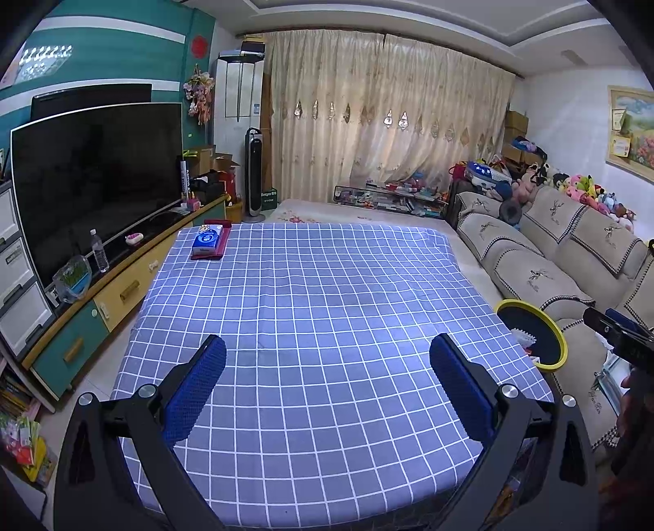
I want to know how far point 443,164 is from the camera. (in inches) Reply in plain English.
Seen from the camera, point 443,164 lies at a depth of 100.2 in.
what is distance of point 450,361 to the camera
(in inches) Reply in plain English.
Along the camera's viewing axis, point 450,361 is 3.3 in out.
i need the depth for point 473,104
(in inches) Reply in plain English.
Measured from the camera, point 473,104 is 80.7 in away.
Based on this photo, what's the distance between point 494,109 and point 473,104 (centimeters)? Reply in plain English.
Straight-line distance, point 494,109 to point 473,104: 29.0 cm.
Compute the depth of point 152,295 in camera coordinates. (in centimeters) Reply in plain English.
From the lens, point 152,295 is about 35.6 cm away.
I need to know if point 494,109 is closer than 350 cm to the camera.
Yes
